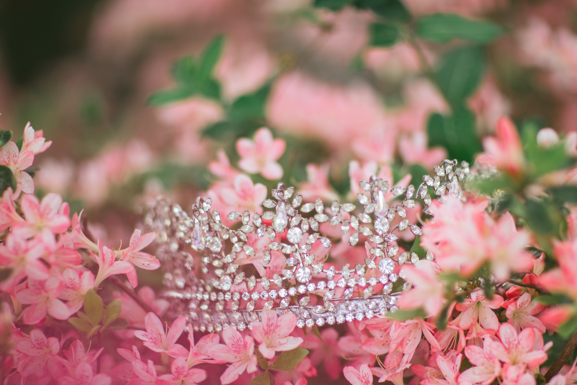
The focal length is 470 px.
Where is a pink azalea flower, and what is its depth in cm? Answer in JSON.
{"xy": [139, 255], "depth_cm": 21.7}
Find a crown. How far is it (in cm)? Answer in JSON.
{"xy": [301, 266], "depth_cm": 22.6}
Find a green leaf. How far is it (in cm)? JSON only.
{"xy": [455, 28], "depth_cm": 30.3}
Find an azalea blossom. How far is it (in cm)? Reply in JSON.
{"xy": [275, 333], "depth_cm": 20.7}
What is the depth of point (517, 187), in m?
0.16
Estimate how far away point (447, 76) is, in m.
0.34
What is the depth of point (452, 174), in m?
0.23
